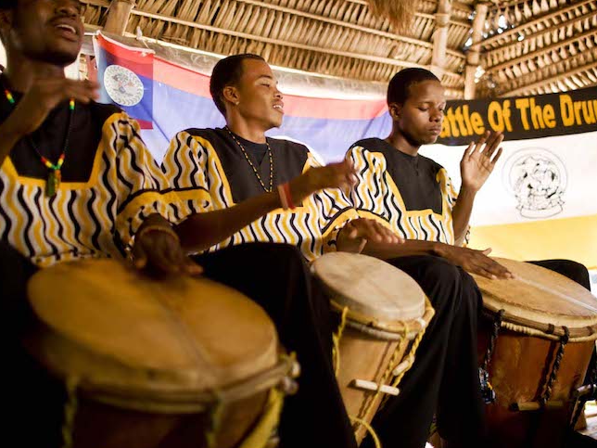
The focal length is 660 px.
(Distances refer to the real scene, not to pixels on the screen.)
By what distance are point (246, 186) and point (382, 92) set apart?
8.88 ft

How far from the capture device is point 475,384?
219 cm

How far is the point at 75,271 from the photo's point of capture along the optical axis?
1314 mm

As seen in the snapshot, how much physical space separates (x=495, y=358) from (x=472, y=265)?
1.12 feet

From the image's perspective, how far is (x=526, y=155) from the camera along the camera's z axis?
15.4 ft

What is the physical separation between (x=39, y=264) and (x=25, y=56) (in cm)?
68

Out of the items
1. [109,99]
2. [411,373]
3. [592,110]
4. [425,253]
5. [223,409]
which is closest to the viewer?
[223,409]

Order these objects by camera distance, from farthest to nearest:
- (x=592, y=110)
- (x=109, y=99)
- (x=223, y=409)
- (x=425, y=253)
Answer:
(x=592, y=110) > (x=109, y=99) > (x=425, y=253) > (x=223, y=409)

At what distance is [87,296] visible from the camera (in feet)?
4.00

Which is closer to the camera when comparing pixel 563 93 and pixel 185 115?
pixel 185 115

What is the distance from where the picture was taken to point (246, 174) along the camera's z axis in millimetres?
2483

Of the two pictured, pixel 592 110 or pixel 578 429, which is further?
pixel 592 110

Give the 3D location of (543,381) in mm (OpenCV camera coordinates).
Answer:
(896, 576, 2404)

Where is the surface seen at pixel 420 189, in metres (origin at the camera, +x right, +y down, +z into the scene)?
(0.57, -0.16, 3.07)

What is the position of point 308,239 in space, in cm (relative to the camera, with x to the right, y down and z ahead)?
(4, 6, 247)

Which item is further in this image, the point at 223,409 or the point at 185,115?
the point at 185,115

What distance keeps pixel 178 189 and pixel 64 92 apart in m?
0.78

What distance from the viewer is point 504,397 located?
237 cm

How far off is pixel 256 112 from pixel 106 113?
31.1 inches

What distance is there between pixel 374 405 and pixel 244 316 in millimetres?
789

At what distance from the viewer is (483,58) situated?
5.35 meters

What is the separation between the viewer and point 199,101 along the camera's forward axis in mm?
3996

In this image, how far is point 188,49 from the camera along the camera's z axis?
414 centimetres
